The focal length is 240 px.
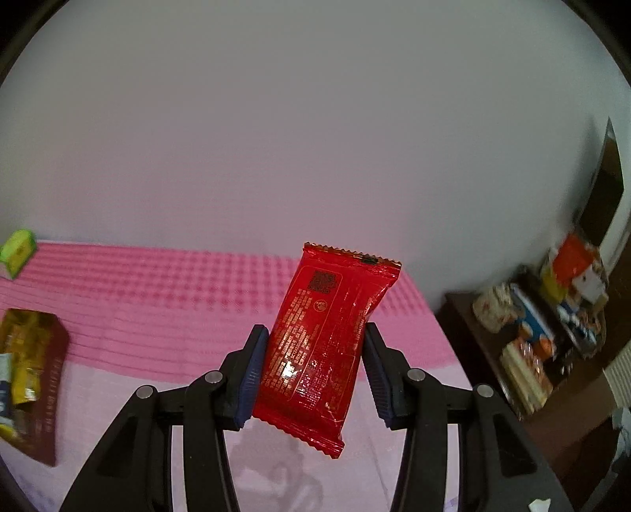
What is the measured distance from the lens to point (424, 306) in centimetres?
54.2

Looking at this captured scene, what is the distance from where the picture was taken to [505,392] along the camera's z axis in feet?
1.38

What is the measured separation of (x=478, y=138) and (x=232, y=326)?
69.2 cm

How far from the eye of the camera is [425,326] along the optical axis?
483 mm

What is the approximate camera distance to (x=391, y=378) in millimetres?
76

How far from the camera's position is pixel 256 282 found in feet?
1.55

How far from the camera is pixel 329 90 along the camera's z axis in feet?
1.15

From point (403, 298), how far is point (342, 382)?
490 millimetres

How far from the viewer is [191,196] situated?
1.385 feet

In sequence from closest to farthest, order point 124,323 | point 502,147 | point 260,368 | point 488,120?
point 260,368 < point 124,323 < point 488,120 < point 502,147

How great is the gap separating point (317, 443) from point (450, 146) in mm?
598

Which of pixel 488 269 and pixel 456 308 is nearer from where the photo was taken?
pixel 456 308

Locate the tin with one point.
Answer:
(47, 394)

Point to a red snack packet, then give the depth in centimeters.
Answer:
[323, 335], 11.0 centimeters

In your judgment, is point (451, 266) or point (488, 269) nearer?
point (451, 266)

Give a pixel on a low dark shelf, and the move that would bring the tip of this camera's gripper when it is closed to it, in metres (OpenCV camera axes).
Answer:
(484,341), offset (0.508, 0.187, 0.444)

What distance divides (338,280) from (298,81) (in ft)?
1.27

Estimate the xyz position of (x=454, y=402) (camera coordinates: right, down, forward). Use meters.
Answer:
(0.048, 0.046, 0.063)

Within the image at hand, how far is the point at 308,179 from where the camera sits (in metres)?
0.45

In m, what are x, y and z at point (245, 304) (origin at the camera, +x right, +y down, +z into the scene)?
(-0.125, 0.067, 0.423)
